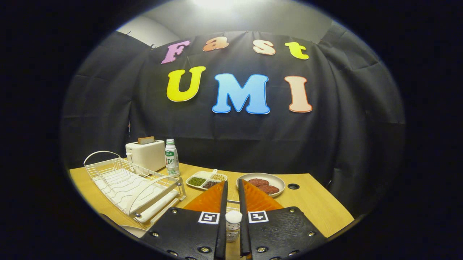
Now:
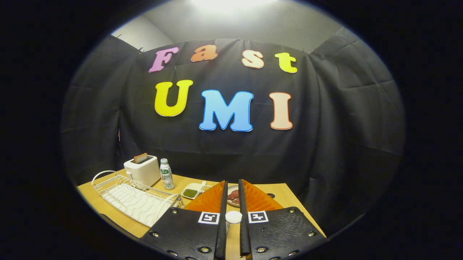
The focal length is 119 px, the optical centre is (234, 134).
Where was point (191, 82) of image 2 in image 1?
[203, 68]
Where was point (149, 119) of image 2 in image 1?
[161, 106]
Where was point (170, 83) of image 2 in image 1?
[182, 71]
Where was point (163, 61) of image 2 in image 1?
[176, 53]
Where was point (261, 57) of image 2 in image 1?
[271, 46]
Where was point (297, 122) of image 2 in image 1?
[317, 106]
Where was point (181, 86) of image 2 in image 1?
[194, 72]
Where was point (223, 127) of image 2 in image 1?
[238, 109]
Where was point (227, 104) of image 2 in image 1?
[241, 86]
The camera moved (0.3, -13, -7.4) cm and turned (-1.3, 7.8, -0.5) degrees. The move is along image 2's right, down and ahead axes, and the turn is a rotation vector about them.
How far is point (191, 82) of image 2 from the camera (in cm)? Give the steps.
Same point in image 1: (203, 68)
Lens distortion: too large to triangulate
Depth ≈ 72.9 cm
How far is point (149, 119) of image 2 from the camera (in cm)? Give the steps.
Same point in image 1: (161, 106)
Lens distortion: too large to triangulate
Depth ≈ 72.3 cm
